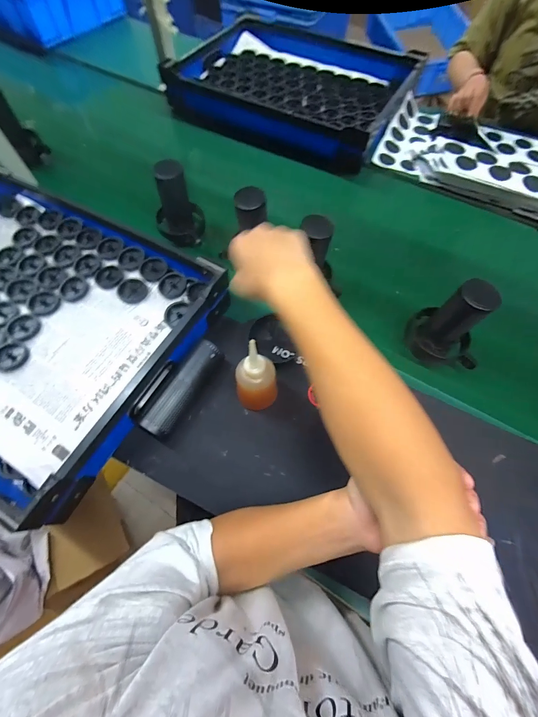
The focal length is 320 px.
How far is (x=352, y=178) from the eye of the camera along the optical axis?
32.28 inches

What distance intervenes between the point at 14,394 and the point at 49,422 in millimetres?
85

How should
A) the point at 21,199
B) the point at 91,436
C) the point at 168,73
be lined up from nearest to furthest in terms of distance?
1. the point at 91,436
2. the point at 21,199
3. the point at 168,73

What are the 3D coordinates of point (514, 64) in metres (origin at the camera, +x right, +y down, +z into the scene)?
(0.687, -0.822, 0.873)

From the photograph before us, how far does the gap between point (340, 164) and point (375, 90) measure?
37.2 cm

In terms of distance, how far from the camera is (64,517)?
17.65 inches

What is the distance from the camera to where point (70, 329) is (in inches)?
22.14

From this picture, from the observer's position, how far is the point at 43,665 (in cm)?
18.6

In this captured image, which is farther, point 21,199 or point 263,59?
point 263,59

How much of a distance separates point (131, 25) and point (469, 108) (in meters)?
1.420

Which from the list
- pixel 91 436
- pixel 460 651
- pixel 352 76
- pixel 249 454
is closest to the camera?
pixel 460 651

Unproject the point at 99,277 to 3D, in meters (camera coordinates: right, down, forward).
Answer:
(-0.329, -0.156, 0.611)

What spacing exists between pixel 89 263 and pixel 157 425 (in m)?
0.381

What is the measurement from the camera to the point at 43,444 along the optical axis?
1.563ft

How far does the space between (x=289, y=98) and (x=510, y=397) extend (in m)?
0.990

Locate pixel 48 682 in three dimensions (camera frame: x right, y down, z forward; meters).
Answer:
(-0.122, 0.179, 0.177)

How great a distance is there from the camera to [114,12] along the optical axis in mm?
1254

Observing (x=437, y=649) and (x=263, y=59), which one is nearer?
(x=437, y=649)

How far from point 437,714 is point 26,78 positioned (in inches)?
85.83

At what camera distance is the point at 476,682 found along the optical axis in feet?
0.567

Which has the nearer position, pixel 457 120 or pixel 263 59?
pixel 457 120

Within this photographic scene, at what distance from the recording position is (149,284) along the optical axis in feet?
1.965

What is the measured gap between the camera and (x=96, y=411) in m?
0.497
